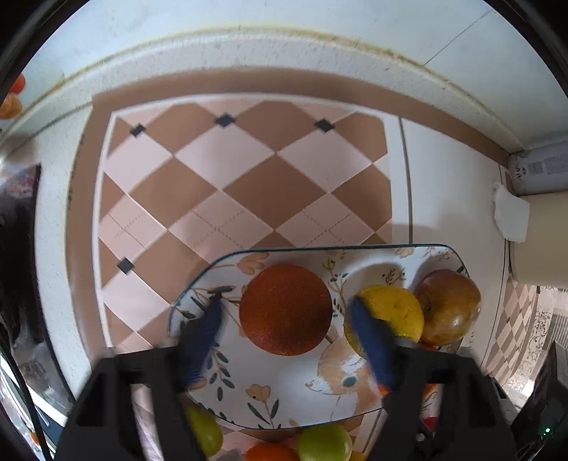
**Question:** delta depth the surface at (235,71) vs the surface at (207,332)?
**Answer:** 6.5 cm

**Question:** What's farther from the viewpoint: the surface at (380,333) or the surface at (371,143)?
**Answer:** the surface at (371,143)

**Question:** Can you tell if the surface at (140,178) is more than 31 cm away from the camera?
**Answer:** no

**Question:** How far does the camera sit from the surface at (98,246)?
**Answer:** 14.2 cm

